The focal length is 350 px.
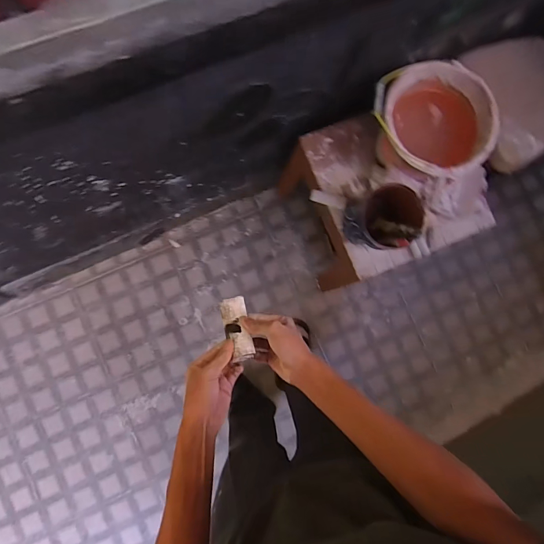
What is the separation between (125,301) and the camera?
1384 mm

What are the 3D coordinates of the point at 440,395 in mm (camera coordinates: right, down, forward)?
(722, 530, 1488)

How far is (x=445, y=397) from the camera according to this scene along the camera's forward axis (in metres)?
1.485

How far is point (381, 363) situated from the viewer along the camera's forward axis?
1.459 m

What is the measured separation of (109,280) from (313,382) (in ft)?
3.800

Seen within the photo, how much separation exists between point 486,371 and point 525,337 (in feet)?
0.749

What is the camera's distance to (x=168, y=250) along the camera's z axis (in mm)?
1406

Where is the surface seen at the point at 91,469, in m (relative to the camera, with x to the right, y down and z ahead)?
(-0.687, 0.755, 1.326)

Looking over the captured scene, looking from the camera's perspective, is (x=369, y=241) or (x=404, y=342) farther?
(x=404, y=342)

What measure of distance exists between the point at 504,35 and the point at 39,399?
1996mm

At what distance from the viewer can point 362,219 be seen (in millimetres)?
843

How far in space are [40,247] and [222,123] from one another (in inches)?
25.71

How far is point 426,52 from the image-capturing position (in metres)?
0.915

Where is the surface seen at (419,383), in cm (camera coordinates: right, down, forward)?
(63.2, 47.8, 148.0)

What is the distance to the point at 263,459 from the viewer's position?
618 mm

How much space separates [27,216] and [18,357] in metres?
0.791

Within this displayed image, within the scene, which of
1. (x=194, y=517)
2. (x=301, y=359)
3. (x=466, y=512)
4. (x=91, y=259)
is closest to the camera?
(x=466, y=512)

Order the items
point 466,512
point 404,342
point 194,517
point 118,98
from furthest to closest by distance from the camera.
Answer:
point 404,342 → point 118,98 → point 194,517 → point 466,512

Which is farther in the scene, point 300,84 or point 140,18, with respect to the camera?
point 300,84

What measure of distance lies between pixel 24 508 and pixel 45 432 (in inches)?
10.74

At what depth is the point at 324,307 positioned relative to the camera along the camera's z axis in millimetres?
1431

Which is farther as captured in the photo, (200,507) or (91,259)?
(91,259)

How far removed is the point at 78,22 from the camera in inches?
18.99
